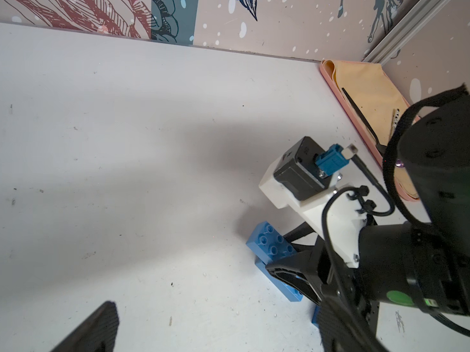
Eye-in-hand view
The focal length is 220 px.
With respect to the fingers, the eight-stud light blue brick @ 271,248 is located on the right.
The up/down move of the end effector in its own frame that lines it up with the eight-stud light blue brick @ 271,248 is 0.080 m down.
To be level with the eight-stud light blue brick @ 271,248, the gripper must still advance 0.125 m.
